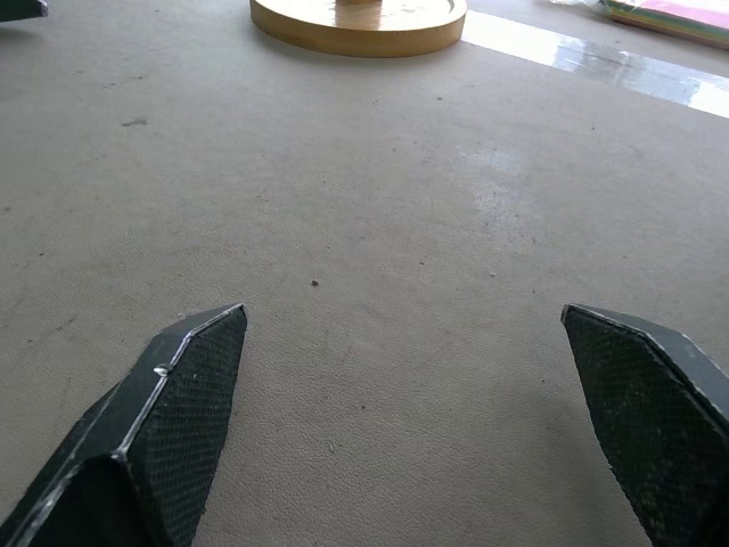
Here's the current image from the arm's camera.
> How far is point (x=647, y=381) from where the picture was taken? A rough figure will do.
roughly 7 centimetres
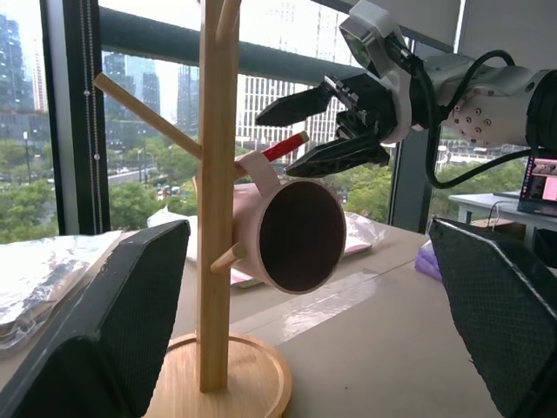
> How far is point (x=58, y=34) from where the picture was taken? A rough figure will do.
roughly 68 centimetres
